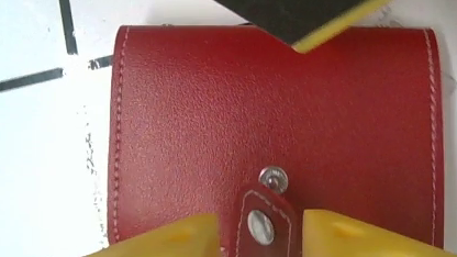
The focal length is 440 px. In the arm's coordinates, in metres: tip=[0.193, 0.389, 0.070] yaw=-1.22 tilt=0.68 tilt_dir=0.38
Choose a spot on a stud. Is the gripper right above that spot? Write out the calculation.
Stud: at (276, 178)
Going straight down, the gripper lands at: (262, 219)
Offset right in the picture ≈ 0.004 m
Offset up in the picture ≈ 0.011 m
Picture right, in the arm's axes = (cos(yaw), sin(yaw)) = (cos(-1.22), sin(-1.22)) = (0.344, -0.939)
Picture up, in the arm's axes = (-sin(yaw), cos(yaw)) = (0.939, 0.344)
Move = offset right × picture right + offset up × picture up = 0.004 × (0.344, -0.939) + 0.011 × (0.939, 0.344) = (0.012, 0.000) m
Goal = tip + move = (0.193, 0.389) + (0.012, 0.000) = (0.205, 0.389) m
Distance to move = √(0.012² + 0.000²) = 0.012 m
Lined up (within 0.02 m)? 0.012 < 0.02, so yes
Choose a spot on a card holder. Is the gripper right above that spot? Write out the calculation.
Card holder: at (274, 125)
Going straight down, the gripper lands at: (262, 219)
Offset right in the picture ≈ 0.004 m
Offset up in the picture ≈ 0.027 m
Picture right, in the arm's axes = (cos(yaw), sin(yaw)) = (cos(-1.22), sin(-1.22)) = (0.344, -0.939)
Picture up, in the arm's axes = (-sin(yaw), cos(yaw)) = (0.939, 0.344)
Move = offset right × picture right + offset up × picture up = 0.004 × (0.344, -0.939) + 0.027 × (0.939, 0.344) = (0.027, 0.006) m
Goal = tip + move = (0.193, 0.389) + (0.027, 0.006) = (0.220, 0.395) m
Distance to move = √(0.027² + 0.006²) = 0.028 m
Lined up (within 0.02 m)? 0.028 ≥ 0.02, so no
